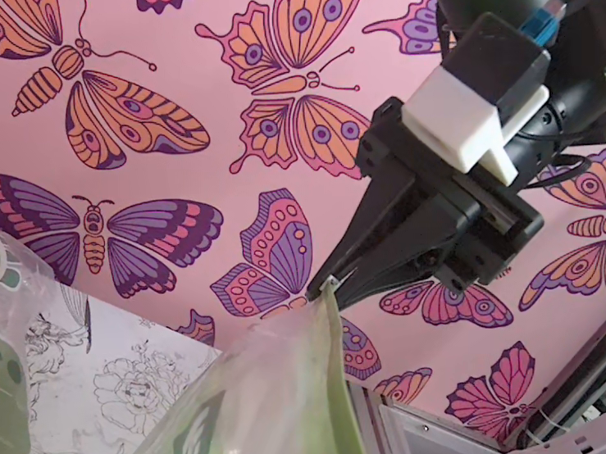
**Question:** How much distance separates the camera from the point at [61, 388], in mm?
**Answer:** ~516 mm

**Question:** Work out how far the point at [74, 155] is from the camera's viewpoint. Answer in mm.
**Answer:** ~643 mm

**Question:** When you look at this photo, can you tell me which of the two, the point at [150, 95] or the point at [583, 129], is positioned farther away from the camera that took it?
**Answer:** the point at [150, 95]

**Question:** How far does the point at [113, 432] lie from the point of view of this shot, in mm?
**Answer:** ~506 mm

